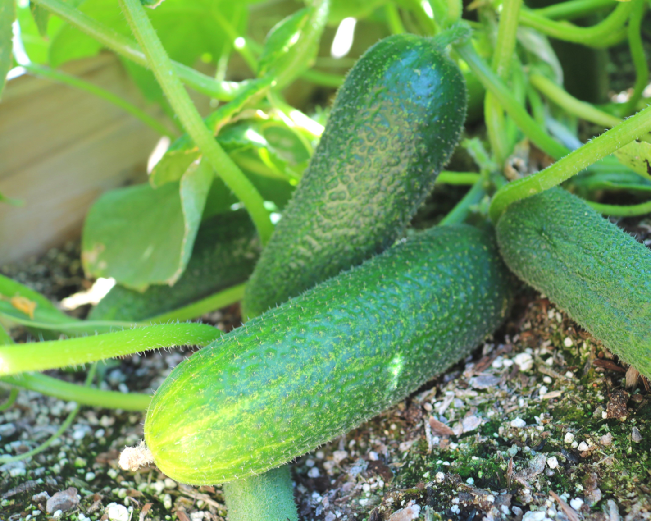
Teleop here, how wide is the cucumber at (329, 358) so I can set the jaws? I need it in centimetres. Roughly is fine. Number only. 4
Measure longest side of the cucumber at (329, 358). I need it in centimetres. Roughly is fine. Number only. 12
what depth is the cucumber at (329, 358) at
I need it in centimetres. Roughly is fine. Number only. 26
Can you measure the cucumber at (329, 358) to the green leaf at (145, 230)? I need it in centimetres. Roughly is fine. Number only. 13
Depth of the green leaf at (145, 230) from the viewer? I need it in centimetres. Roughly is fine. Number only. 36
